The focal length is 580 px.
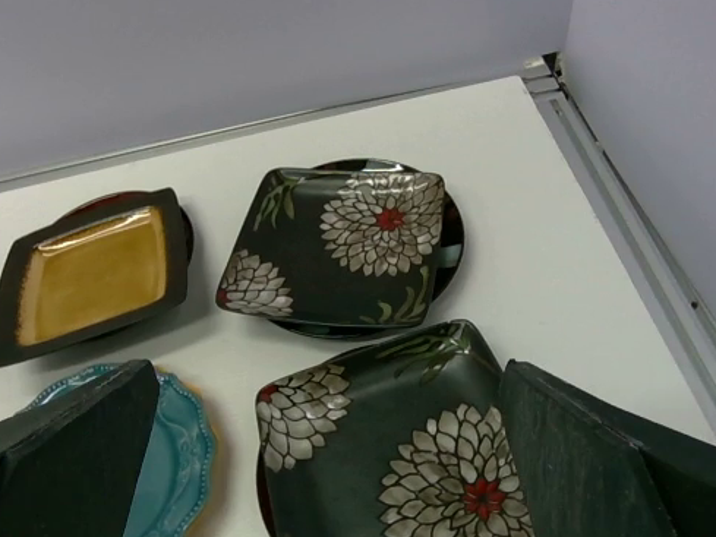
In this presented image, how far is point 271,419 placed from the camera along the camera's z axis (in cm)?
44.6

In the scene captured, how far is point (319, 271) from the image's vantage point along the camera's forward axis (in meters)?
0.540

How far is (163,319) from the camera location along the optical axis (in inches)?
22.11

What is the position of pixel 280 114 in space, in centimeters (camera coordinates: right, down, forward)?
(-10.1, -19.8, 74.9)

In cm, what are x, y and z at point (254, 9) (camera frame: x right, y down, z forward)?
(-11.4, -28.3, 63.4)

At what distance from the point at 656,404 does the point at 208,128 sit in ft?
1.949

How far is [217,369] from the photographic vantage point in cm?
51.7

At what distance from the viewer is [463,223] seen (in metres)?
0.585

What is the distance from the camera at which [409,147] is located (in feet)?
2.184

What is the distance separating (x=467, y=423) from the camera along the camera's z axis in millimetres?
426

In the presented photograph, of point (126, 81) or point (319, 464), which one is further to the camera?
point (126, 81)

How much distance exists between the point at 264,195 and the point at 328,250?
3.92 inches

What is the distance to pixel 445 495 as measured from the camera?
398mm

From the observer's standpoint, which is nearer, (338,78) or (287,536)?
(287,536)

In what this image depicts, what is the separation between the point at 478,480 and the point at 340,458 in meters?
0.101

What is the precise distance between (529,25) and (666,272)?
0.345 m

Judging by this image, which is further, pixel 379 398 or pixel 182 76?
pixel 182 76

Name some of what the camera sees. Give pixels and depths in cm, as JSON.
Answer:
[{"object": "white tabletop", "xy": [520, 163], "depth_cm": 62.5}, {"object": "dark round dish", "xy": [451, 243], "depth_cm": 53.2}]
